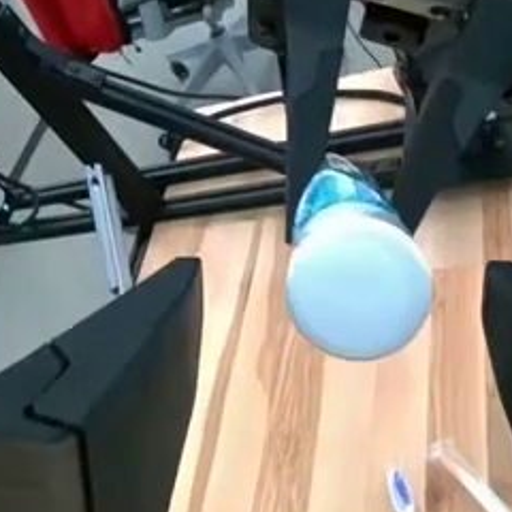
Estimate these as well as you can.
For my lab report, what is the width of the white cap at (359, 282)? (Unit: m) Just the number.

0.022

